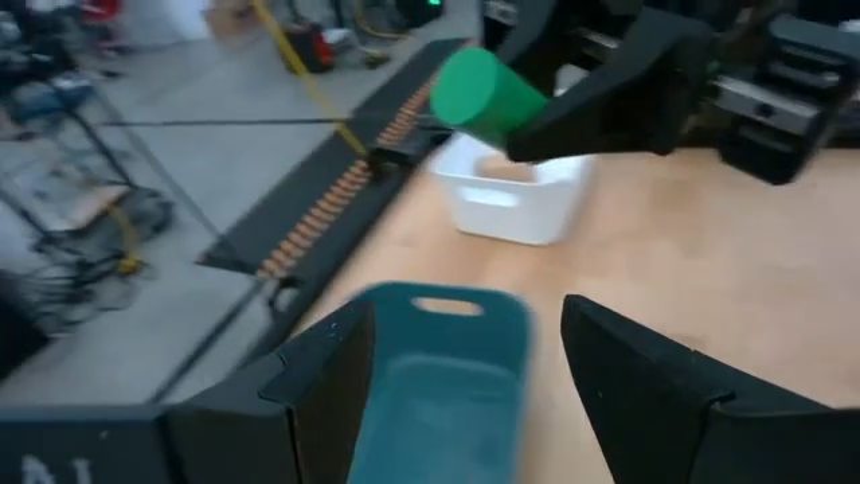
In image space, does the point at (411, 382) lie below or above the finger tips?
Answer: Below
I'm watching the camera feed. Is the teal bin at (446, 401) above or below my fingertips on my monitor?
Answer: Below
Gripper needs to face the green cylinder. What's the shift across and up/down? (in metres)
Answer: Right by 0.008 m, then up by 0.051 m
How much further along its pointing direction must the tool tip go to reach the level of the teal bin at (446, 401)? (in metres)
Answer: About 0.175 m
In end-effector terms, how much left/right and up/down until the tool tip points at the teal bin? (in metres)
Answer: Left by 0.001 m, then down by 0.169 m
